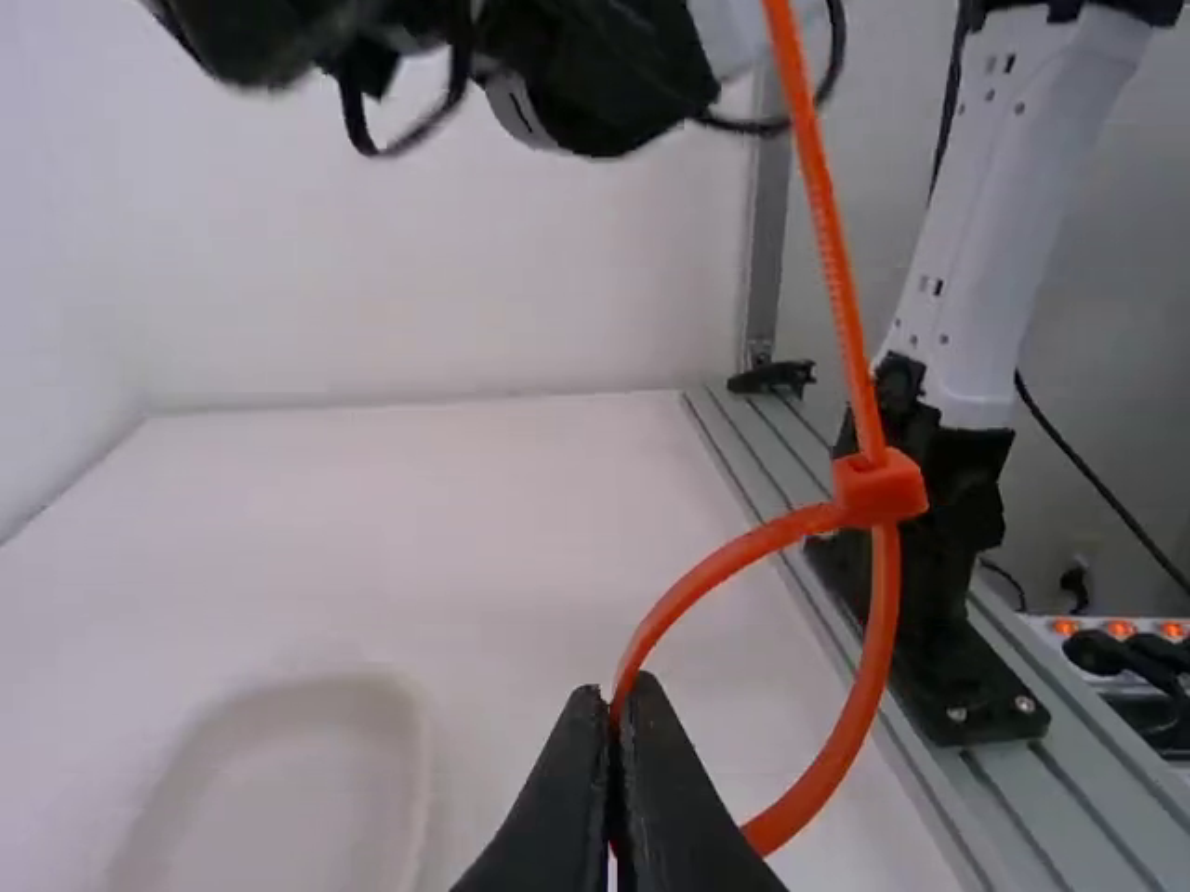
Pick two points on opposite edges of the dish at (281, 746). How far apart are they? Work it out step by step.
Actual size: about 14.4 cm
Opposite edges: (158, 783), (428, 783)
Size in pixels = 428 - 158 = 270 px
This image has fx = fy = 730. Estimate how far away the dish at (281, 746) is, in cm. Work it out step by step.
Distance from the camera = focal length * actual size / size in pixels = 730 * 14.4 / 270 = 38.9 cm
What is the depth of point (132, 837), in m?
0.34
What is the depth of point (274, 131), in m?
0.80
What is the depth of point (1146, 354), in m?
1.03
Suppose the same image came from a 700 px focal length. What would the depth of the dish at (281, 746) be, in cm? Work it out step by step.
Distance from the camera = focal length * actual size / size in pixels = 700 * 14.4 / 270 = 37.3 cm
